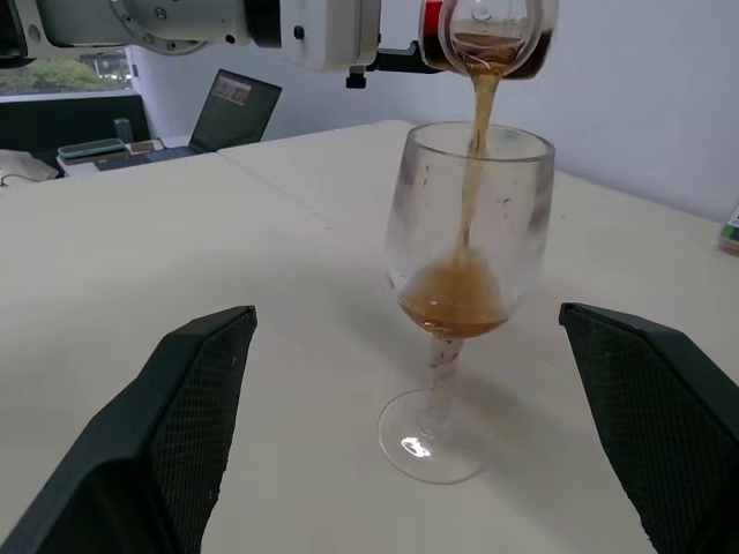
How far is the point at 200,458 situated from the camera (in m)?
0.07

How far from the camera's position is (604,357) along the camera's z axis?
86mm

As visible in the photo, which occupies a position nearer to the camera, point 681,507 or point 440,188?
point 681,507

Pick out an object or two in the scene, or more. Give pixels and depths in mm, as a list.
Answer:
- drink [480, 118]: 193 mm

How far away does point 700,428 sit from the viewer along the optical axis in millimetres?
62

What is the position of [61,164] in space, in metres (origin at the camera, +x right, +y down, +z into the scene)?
(-0.628, -0.238, 0.944)

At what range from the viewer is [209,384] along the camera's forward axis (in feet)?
0.24

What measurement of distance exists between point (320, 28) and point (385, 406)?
0.22 m

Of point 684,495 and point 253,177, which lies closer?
point 684,495

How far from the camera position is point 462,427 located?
0.931 feet

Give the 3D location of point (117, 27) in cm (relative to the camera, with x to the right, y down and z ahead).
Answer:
(-13.2, -13.5, 24.2)

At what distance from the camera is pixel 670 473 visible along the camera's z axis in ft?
0.22

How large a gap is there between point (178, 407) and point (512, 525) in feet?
0.73

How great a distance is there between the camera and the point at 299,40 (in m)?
0.21

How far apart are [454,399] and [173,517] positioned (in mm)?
259

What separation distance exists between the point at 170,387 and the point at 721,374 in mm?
81

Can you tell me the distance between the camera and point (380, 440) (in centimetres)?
27.4
